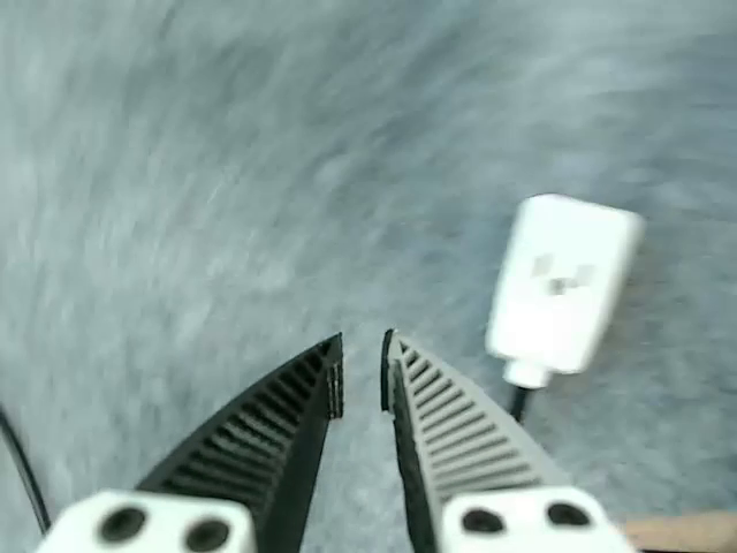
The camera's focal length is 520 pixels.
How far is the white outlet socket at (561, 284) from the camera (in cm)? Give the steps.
Physical size: about 5.7 cm
Endpoints: (532, 389), (585, 202)
Size in the image = sqrt((585 - 532)^2 + (389 - 202)^2) = 194 px
Depth = focal length * physical size / size in the image = 520 * 5.7 / 194 = 15.3 cm
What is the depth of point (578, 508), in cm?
7.5
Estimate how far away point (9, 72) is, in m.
0.21
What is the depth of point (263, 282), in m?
0.19
